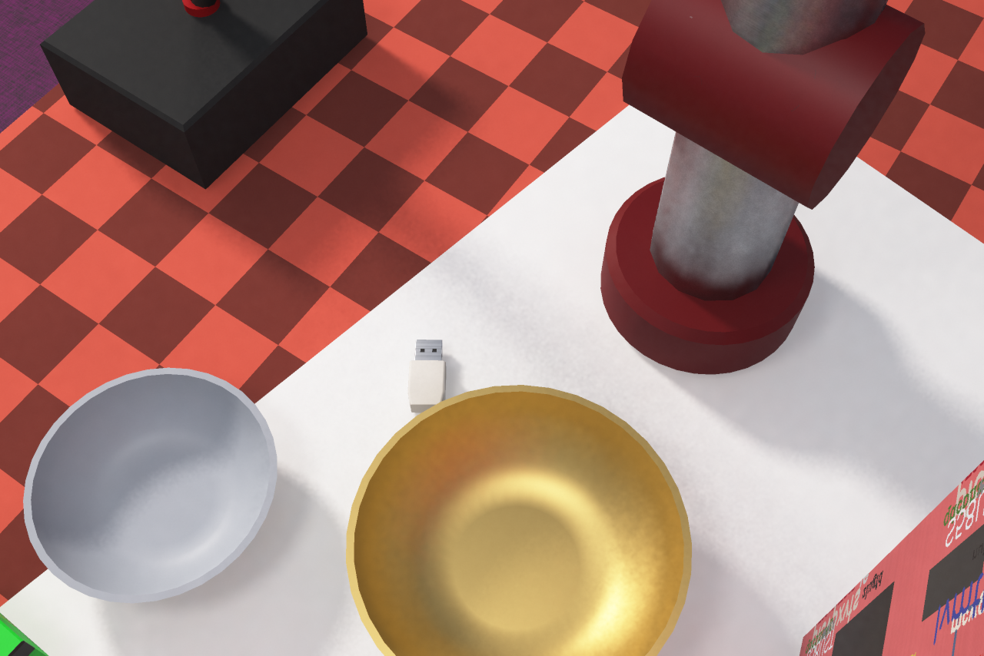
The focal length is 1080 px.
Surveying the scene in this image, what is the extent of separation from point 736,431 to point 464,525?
0.126m

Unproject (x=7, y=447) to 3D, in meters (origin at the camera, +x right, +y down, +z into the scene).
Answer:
(-0.209, 0.052, 0.465)

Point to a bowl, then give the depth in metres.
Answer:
[150, 485], 0.450 metres

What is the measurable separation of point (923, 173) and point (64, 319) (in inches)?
16.63

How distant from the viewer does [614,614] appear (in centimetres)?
41.9

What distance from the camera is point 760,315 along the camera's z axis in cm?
45.6

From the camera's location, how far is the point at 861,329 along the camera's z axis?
1.617 ft

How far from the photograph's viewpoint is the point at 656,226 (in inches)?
17.89

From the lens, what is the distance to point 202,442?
459 mm

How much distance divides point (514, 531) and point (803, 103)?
205 millimetres

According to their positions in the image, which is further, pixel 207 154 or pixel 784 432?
pixel 207 154

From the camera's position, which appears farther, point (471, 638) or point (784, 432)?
point (784, 432)

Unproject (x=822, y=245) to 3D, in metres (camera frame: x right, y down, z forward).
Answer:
(0.159, -0.040, 0.516)

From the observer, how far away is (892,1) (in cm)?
60.0

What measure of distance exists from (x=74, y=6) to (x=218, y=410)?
1.616m

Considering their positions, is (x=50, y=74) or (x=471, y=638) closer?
(x=471, y=638)

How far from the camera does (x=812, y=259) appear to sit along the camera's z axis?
474 mm

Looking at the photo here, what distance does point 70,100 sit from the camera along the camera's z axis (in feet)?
1.815
